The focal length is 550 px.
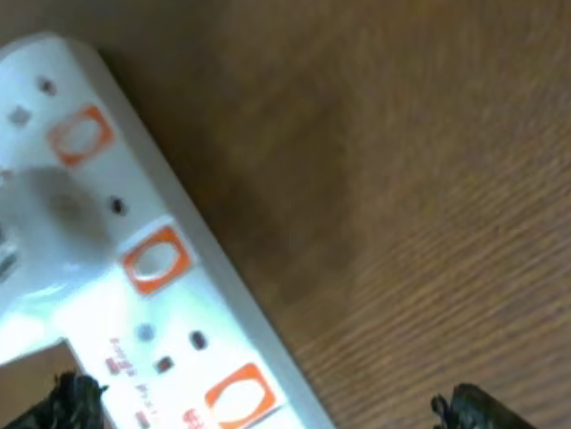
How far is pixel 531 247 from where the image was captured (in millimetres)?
162

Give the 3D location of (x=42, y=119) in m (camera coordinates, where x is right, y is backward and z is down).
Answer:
(-0.092, -0.203, -0.036)

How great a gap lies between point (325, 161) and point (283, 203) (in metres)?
0.022

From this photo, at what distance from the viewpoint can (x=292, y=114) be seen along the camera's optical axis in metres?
0.191

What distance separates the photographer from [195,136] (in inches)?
8.20

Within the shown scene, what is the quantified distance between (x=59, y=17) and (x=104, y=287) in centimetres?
12.6

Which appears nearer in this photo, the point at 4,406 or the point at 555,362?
the point at 555,362

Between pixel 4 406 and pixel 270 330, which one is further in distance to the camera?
pixel 4 406

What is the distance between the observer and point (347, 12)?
0.589 ft

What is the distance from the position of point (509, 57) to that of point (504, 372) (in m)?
0.095

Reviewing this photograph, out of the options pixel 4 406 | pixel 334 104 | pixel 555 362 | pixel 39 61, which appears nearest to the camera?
pixel 555 362

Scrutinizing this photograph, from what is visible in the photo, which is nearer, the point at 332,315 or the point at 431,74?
the point at 431,74

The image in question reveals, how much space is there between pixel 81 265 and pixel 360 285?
0.092m

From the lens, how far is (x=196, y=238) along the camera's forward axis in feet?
0.629

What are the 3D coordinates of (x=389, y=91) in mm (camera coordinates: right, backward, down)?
(33, -175, -40)

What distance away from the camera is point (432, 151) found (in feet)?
0.562

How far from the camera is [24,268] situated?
0.169 meters

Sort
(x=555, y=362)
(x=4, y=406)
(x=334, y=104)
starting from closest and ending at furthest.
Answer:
1. (x=555, y=362)
2. (x=334, y=104)
3. (x=4, y=406)

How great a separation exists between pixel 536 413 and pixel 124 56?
0.196 metres

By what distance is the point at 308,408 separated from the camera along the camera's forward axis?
18.4 centimetres

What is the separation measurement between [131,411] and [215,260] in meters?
0.064

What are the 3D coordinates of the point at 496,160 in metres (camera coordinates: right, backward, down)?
(0.064, -0.164, -0.016)

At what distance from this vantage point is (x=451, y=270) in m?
0.171
